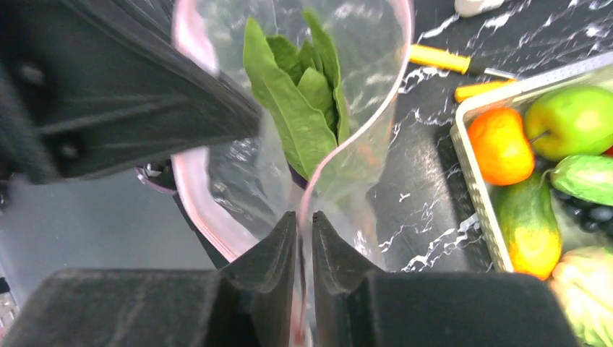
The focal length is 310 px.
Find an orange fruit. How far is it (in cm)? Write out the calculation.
Pixel: (499, 141)
Edges: (489, 109), (513, 182)
Size in the image = √((513 - 489)² + (182 - 109)²) = 77 px
Real size ≈ 7.8 cm
Depth = focal length · real size / size in the image = 310 · 7.8 / 77 = 31.4 cm
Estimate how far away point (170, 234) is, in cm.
48.7
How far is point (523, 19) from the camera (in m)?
0.377
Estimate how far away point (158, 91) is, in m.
0.113
